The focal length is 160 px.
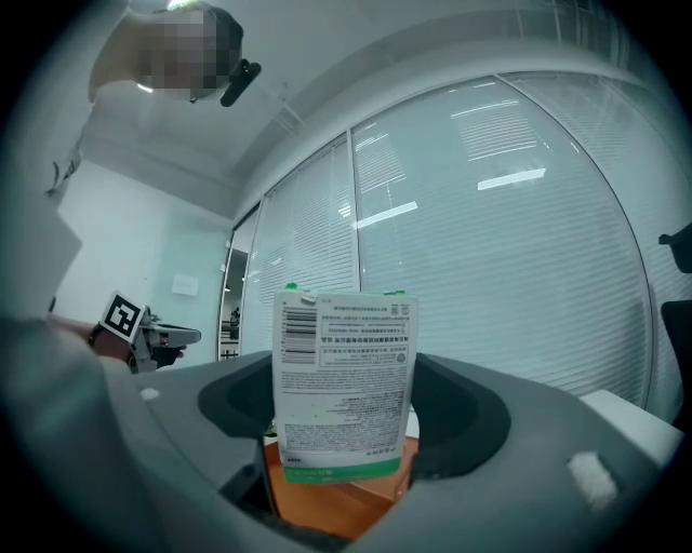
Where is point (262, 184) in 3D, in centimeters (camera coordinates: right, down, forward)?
(-94.8, -99.5, 157.5)

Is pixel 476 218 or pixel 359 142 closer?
pixel 476 218

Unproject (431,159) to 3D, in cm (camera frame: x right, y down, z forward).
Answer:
(35.1, -47.1, 55.0)

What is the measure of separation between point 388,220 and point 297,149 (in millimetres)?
1312

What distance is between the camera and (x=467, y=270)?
42.2 centimetres

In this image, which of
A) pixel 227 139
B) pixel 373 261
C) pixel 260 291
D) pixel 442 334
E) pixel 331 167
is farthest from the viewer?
pixel 227 139

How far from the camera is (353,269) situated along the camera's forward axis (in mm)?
650

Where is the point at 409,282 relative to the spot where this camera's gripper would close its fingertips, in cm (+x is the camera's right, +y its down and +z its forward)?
(21.3, -2.2, 41.3)

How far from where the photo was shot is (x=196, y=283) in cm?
157.3

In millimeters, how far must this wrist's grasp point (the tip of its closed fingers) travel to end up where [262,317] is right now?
1073

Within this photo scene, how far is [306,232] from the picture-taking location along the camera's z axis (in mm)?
909

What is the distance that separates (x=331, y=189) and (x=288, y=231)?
1.305 ft

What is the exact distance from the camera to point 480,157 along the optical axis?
0.432 metres

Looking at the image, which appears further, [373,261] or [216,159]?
[216,159]

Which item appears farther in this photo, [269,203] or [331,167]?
[269,203]

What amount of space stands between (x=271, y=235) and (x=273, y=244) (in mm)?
95

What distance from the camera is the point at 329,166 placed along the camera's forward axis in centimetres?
95.5

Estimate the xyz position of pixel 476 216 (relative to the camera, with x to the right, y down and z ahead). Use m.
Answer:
(0.414, -0.181, 0.428)

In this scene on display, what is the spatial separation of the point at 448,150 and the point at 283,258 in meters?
1.027

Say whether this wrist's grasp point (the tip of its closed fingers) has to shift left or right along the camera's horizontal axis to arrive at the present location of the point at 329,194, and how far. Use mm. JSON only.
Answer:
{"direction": "left", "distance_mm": 94}

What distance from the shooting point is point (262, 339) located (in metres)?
0.940

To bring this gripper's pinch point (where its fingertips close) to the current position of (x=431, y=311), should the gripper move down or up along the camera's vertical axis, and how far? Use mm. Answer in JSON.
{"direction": "down", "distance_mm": 65}

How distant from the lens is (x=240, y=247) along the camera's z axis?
2.070 m

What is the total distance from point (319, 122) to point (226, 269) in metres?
2.008

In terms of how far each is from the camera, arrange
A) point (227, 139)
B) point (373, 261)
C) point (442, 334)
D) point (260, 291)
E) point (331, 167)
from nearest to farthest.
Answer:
point (442, 334) < point (373, 261) < point (331, 167) < point (260, 291) < point (227, 139)

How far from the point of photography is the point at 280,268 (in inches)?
38.64

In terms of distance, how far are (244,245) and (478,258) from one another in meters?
2.465
